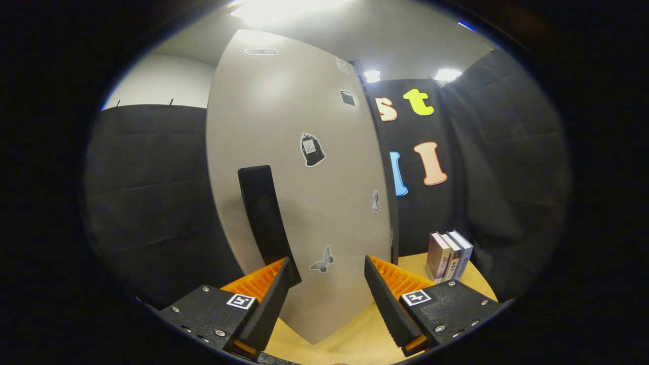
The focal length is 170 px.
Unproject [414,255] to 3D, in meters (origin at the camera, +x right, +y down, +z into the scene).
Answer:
(0.450, 0.404, 0.729)

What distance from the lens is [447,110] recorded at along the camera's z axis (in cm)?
81.1

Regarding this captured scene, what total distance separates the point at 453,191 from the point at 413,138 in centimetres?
46.4

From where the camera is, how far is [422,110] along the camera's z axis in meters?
0.882

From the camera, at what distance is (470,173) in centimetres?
73.9

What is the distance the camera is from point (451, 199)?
83.8cm

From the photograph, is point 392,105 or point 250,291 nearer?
point 250,291

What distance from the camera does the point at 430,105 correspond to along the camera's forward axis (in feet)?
2.816

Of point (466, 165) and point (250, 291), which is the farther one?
point (466, 165)

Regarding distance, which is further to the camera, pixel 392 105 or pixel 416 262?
pixel 392 105

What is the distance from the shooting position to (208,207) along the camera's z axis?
91.2cm

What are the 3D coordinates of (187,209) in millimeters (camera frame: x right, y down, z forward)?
(-898, 145, 757)

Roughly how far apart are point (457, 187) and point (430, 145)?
358 mm

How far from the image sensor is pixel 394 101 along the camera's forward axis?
0.939 meters

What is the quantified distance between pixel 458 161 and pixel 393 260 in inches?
34.69

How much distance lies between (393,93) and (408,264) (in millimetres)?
1237

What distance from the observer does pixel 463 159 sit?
0.780 meters
